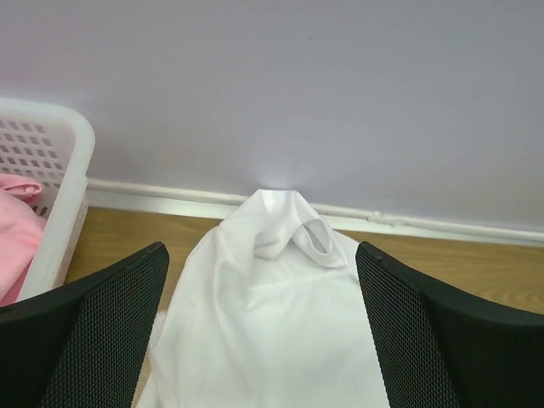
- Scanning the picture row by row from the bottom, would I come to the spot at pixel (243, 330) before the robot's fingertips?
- yes
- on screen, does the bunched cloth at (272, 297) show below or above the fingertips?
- below
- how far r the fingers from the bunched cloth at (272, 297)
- approx. 7.2 inches
